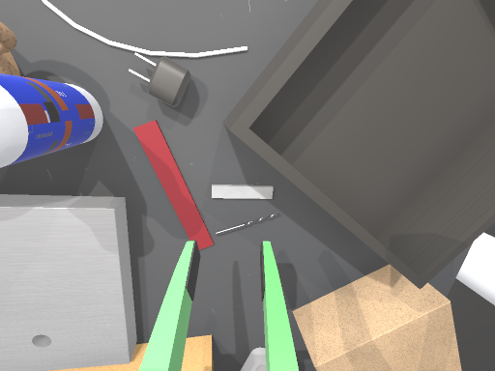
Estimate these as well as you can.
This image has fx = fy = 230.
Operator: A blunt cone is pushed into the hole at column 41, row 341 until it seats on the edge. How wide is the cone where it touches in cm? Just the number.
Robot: 1.7
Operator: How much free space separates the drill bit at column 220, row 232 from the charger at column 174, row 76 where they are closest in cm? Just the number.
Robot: 12.8
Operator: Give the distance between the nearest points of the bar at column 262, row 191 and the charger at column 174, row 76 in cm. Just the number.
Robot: 7.8
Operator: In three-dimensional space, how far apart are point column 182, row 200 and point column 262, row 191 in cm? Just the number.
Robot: 8.0
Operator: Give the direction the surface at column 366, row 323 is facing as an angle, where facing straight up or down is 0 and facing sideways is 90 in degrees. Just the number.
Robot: 90
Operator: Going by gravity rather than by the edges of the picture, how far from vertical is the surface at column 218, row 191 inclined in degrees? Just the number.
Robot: 90
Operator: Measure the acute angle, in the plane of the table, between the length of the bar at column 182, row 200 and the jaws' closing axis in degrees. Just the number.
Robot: 71
